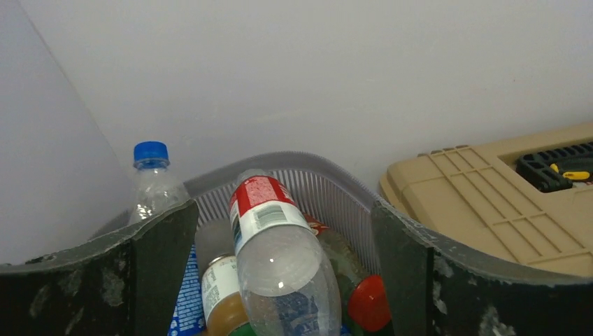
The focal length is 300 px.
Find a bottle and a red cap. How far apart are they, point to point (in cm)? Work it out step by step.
Bottle: at (287, 278), depth ≈ 19.1 cm
Red cap: at (369, 313), depth ≈ 22.9 cm
Difference across the image ≈ 7.4 cm
Depth difference = 22.9 - 19.1 = 3.8 cm
Distance = √(difference across the image² + depth difference²) = √(7.4² + 3.8²) = 8.3 cm
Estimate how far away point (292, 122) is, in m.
0.398
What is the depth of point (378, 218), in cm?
13.6
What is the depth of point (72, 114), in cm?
33.6
